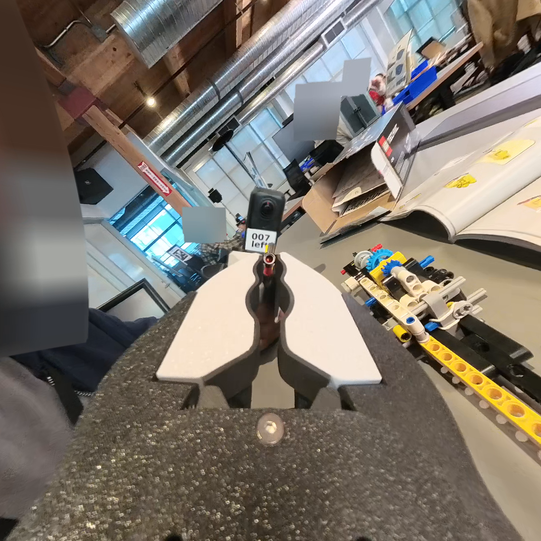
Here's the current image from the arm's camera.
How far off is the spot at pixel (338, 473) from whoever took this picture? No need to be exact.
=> 4 cm
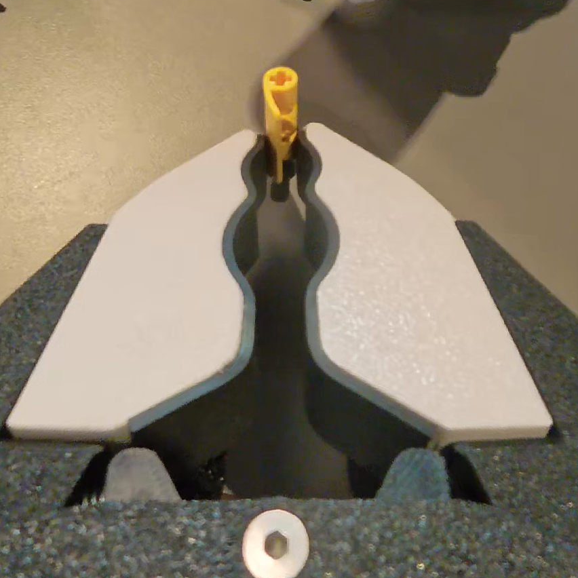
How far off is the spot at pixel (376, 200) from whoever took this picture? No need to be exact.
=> 10 cm
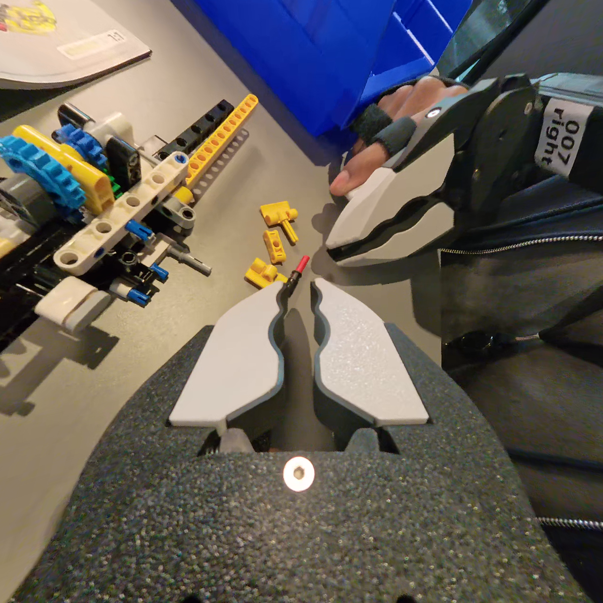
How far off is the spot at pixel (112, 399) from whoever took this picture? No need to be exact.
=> 11 cm
